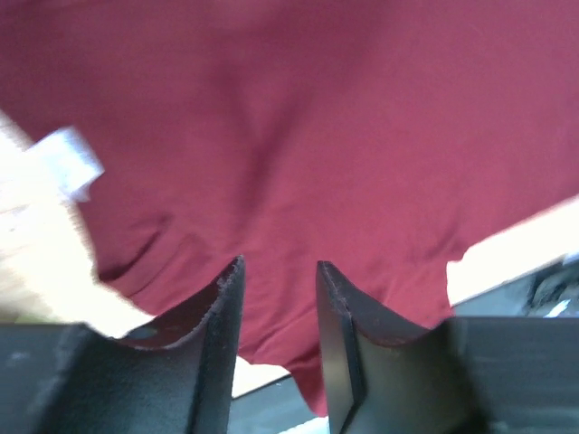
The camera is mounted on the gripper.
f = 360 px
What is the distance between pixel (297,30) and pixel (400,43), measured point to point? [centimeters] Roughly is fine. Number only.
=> 7
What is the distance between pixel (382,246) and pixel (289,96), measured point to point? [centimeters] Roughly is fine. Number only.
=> 16
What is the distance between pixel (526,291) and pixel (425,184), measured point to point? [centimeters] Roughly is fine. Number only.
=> 26
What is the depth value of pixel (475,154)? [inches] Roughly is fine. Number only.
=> 11
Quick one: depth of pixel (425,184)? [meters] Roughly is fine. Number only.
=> 0.29
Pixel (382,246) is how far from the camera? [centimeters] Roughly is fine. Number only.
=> 31
